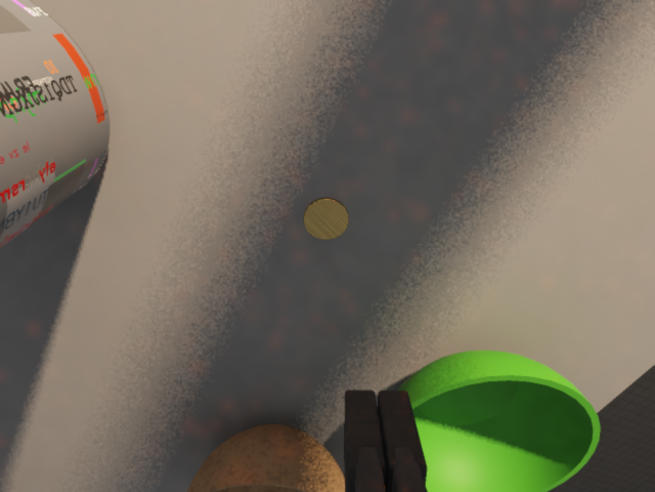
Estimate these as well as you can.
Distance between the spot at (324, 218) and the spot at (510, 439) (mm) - 163 mm
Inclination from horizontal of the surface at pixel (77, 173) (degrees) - 90°
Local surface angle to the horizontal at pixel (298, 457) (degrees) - 80°
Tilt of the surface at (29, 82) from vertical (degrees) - 0°
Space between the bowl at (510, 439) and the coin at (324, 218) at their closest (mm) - 73 mm
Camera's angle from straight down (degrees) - 31°
